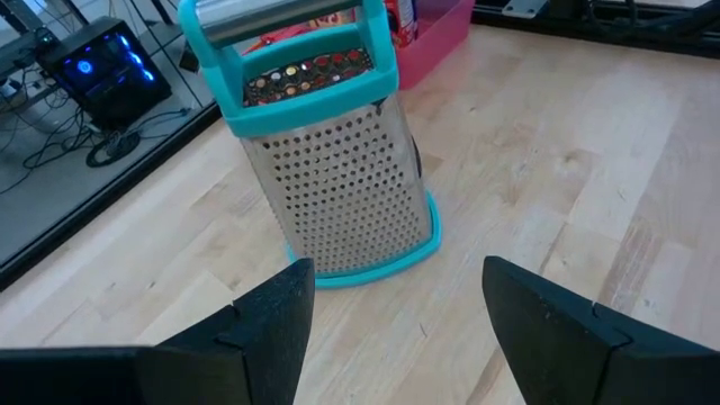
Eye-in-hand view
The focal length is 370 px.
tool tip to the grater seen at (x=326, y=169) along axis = 6 inches
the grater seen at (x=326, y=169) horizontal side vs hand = Left
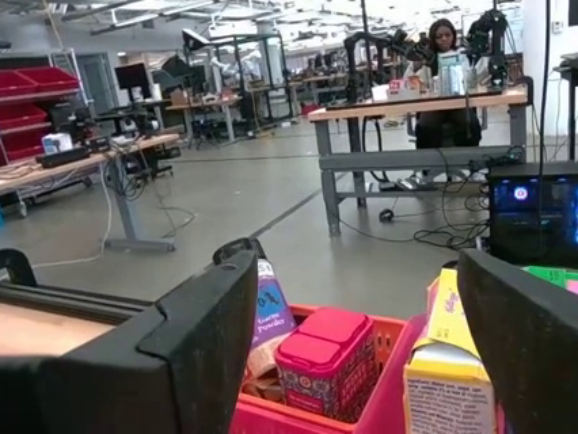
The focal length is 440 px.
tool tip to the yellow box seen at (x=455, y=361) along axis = 2 inches
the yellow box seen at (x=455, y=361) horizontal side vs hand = Right
